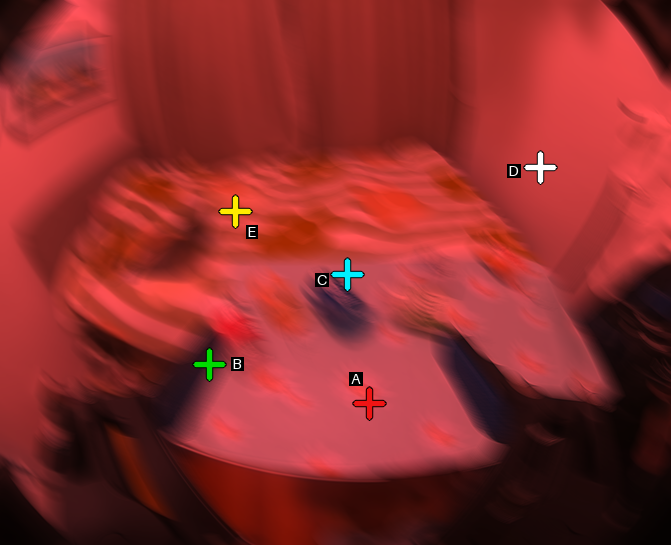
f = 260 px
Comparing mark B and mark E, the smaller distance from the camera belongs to mark B.
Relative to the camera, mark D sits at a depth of 29.4 inches.
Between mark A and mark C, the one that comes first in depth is mark A.
